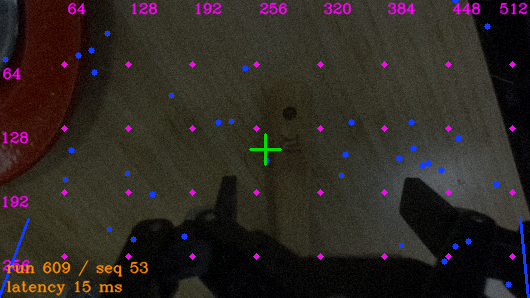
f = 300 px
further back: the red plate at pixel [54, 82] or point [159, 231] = red plate at pixel [54, 82]
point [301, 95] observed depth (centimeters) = 16.5
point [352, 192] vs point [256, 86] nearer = point [256, 86]
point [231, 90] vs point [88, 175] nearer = point [231, 90]
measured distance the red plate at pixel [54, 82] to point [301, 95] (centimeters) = 13.0
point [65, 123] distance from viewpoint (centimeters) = 17.0
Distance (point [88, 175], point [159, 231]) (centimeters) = 13.0
